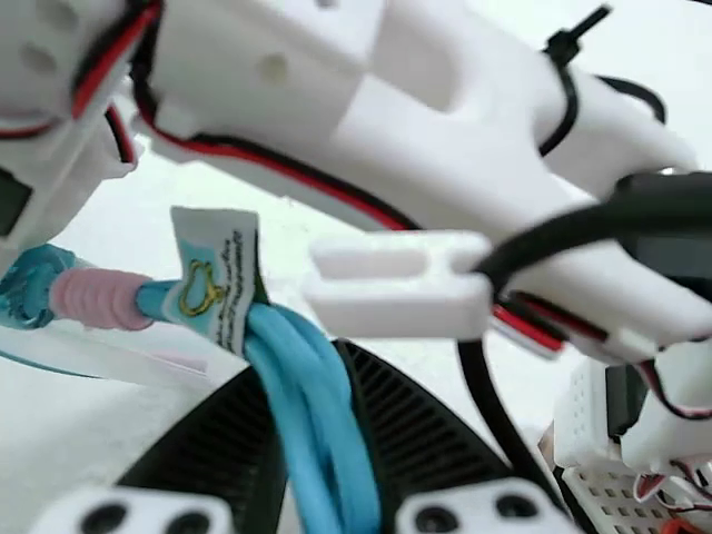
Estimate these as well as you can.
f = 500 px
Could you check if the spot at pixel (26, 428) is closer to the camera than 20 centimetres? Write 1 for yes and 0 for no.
0

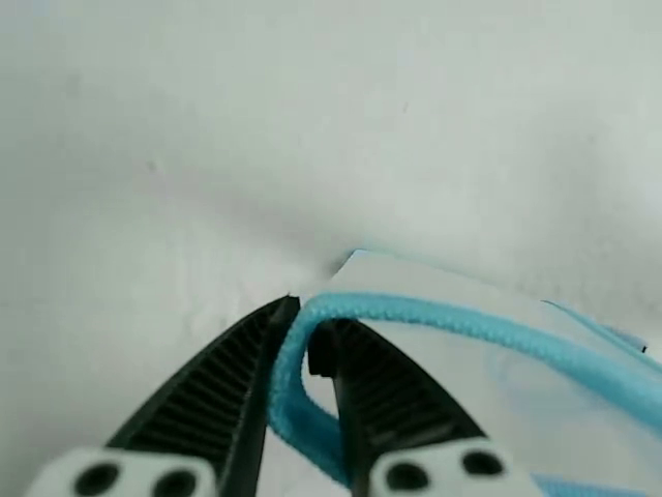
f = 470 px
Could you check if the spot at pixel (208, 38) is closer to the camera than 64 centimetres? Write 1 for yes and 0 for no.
1

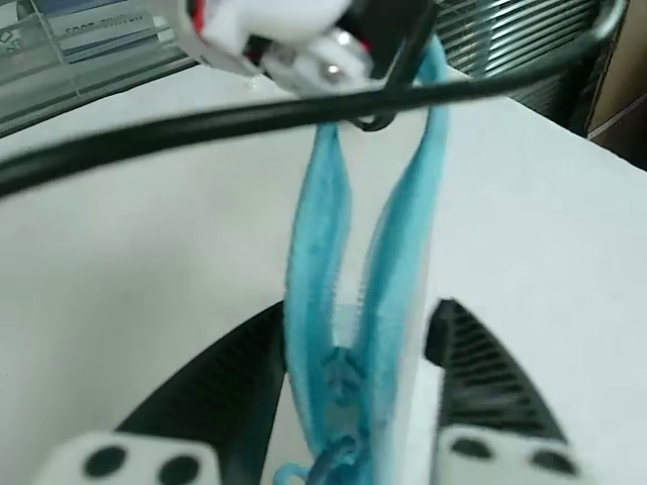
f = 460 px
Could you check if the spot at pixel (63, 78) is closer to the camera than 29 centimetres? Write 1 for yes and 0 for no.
0

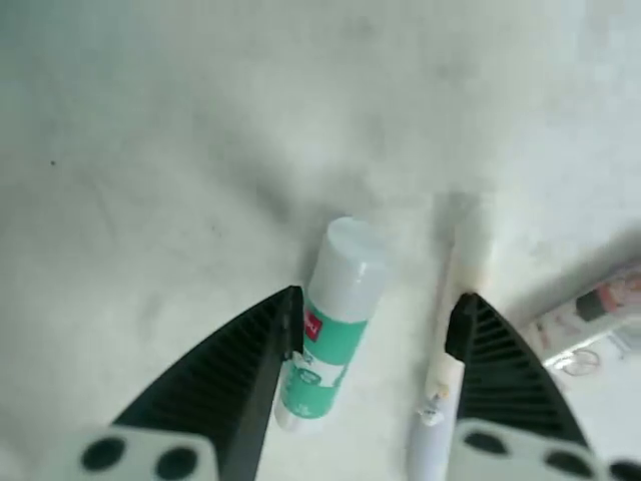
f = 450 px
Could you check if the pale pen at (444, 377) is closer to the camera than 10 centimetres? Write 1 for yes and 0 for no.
0

